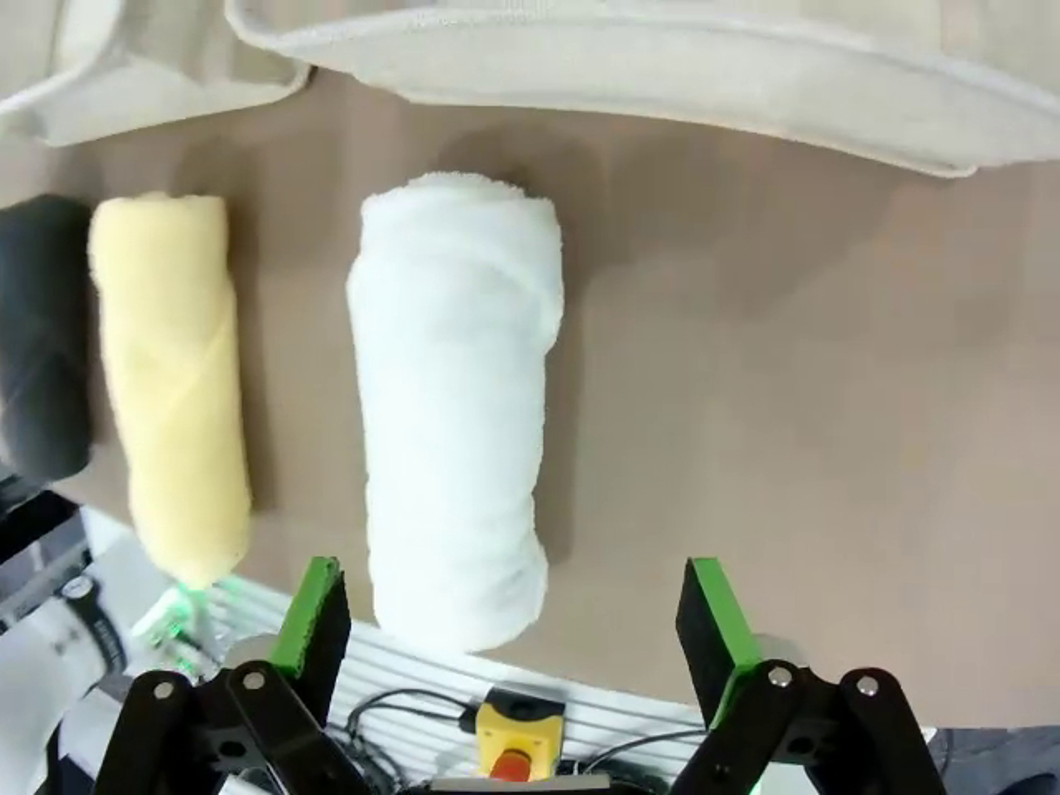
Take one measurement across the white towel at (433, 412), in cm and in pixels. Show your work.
True span ≈ 7.4 cm
Edges: (363, 412), (542, 412)
Apparent span = 542 − 363 = 179 px
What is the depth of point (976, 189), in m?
0.198
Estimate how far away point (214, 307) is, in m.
0.288
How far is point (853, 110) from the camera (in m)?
0.152
